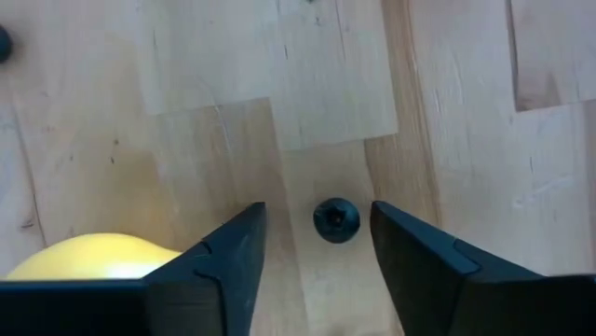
Input: Report the depth value at the dark berry at <336, 221>. Round it.
Output: approximately 4 inches
